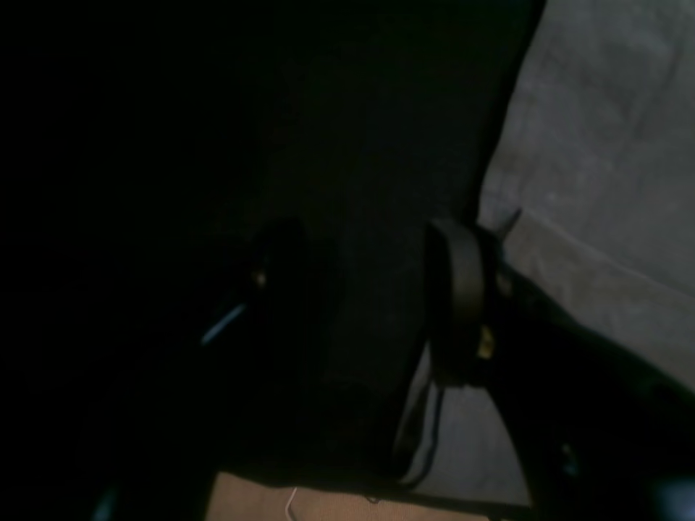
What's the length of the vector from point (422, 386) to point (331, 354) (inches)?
The distance is about 2 inches.
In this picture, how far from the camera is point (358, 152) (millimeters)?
It's 168 millimeters away.
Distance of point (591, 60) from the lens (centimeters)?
Its depth is about 17 centimeters.
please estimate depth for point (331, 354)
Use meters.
Its depth is about 0.18 meters.
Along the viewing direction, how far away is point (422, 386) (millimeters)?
Point (422, 386) sits about 179 millimeters away.
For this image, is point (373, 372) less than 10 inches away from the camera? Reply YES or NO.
YES.
